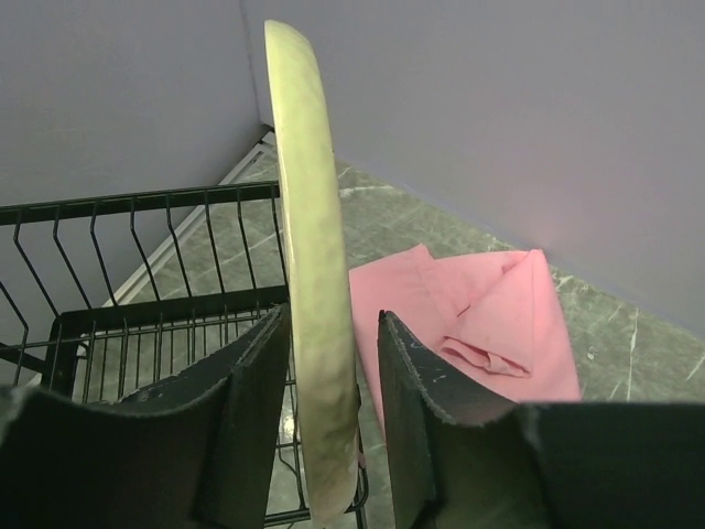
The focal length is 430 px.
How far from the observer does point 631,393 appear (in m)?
0.483

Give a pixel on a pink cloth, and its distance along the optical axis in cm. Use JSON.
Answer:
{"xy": [485, 320], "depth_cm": 48.8}

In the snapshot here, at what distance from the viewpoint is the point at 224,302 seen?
0.461 m

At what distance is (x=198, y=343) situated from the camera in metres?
0.486

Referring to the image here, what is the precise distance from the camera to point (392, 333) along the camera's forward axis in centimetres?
11.6

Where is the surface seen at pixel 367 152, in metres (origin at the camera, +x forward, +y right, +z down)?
(0.607, 0.023, -0.161)

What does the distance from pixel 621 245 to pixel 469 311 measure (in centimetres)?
18.7

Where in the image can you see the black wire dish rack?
[143, 237]

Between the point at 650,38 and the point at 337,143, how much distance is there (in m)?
0.389

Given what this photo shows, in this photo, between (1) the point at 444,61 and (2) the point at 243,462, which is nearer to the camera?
(2) the point at 243,462

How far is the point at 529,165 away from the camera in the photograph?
1.560 ft

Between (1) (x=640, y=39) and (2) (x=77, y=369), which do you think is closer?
(1) (x=640, y=39)

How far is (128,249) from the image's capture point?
0.541 metres

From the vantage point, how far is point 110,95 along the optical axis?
42.5 cm

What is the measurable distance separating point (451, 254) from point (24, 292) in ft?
1.588

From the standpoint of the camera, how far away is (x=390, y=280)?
0.526 meters

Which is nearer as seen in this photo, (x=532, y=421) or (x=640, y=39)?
(x=532, y=421)

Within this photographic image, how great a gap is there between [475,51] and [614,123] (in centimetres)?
14.5

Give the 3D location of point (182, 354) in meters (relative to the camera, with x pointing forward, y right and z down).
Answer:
(0.478, -0.188, 0.097)
